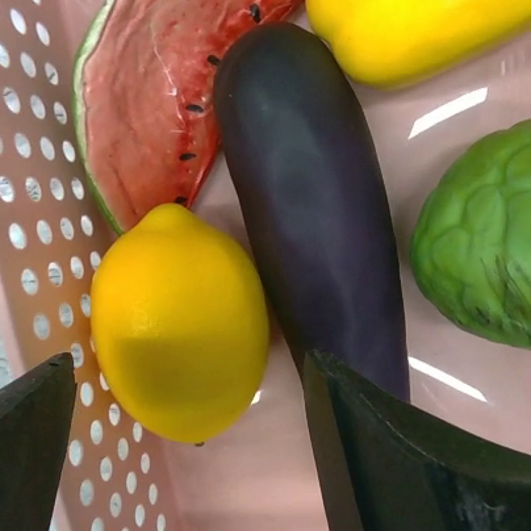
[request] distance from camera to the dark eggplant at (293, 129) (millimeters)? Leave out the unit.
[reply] 162
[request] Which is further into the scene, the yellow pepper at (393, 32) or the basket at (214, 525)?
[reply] basket
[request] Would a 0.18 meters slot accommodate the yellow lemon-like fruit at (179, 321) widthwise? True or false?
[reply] True
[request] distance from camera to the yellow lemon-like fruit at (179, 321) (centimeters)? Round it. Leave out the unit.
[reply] 17
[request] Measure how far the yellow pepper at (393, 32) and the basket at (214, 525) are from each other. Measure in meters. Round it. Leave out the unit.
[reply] 0.22
